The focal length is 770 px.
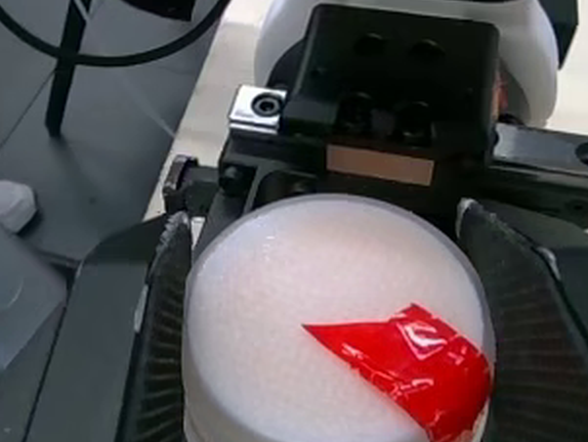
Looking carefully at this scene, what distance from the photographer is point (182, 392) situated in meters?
0.089

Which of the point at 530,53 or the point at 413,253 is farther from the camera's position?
the point at 530,53

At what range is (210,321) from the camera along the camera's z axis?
88mm

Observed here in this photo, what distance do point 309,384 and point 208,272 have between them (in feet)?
0.065

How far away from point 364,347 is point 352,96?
0.186 ft

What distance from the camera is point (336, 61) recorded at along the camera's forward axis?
132 millimetres

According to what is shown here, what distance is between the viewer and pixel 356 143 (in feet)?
0.417

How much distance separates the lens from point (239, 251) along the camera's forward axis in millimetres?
95

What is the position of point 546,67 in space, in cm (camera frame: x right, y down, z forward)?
(5.3, -3.3, 16.4)

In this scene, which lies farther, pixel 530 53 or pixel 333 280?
pixel 530 53

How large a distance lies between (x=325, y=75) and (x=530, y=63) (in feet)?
0.168

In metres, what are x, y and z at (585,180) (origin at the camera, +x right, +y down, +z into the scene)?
(0.049, -0.007, 0.132)

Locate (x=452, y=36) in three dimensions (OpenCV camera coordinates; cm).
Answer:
(2.7, -3.2, 13.1)

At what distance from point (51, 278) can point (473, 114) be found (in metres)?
0.412

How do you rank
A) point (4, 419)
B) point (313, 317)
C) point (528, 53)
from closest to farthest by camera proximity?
point (4, 419)
point (313, 317)
point (528, 53)

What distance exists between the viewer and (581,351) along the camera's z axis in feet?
0.221

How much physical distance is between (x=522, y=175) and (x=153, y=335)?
0.080 meters

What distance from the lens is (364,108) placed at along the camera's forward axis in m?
0.130

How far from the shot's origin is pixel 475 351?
3.39 inches

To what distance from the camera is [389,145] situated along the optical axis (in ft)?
0.414

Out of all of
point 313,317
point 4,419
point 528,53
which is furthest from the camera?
point 528,53

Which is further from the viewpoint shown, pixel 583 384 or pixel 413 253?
pixel 413 253
